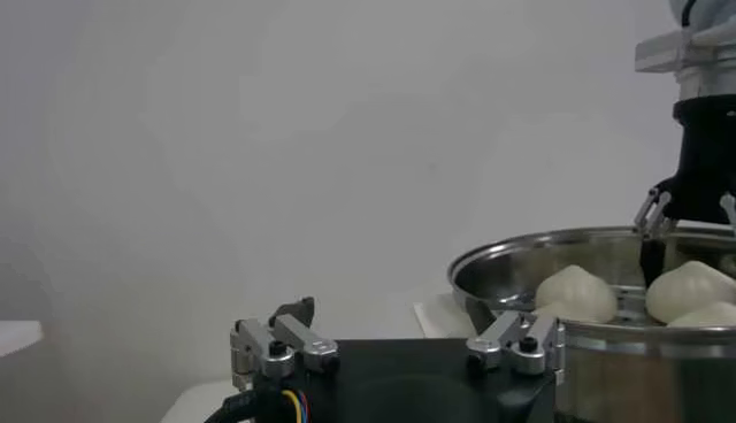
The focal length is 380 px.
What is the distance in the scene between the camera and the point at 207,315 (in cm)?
67.3

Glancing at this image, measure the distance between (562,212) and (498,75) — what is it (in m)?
0.265

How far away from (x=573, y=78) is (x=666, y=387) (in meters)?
0.576

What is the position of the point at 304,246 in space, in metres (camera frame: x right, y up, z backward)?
(-0.112, -0.050, -0.666)

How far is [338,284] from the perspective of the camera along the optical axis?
674 mm

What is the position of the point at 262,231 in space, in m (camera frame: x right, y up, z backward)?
(-0.183, -0.024, -0.661)

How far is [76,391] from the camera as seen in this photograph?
68.1 cm

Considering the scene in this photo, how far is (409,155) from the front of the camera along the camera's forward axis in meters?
0.654

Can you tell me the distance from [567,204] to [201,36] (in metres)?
0.688

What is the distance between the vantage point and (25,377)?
677 mm

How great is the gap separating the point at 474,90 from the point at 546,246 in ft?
1.034

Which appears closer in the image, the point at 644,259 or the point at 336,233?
the point at 644,259

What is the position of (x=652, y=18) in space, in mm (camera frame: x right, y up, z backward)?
(476, 332, -628)

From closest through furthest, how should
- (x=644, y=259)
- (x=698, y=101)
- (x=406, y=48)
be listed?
(x=698, y=101)
(x=644, y=259)
(x=406, y=48)

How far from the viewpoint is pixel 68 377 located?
26.72 inches

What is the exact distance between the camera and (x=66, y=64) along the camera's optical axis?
62.6 cm

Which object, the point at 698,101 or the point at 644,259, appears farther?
the point at 644,259

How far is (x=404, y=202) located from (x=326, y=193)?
137 mm

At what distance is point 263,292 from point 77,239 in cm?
33.5

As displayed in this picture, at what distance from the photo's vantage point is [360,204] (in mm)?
661

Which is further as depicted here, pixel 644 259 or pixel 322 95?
pixel 322 95

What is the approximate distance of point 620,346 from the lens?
216 millimetres

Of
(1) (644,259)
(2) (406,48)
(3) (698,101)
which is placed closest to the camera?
(3) (698,101)
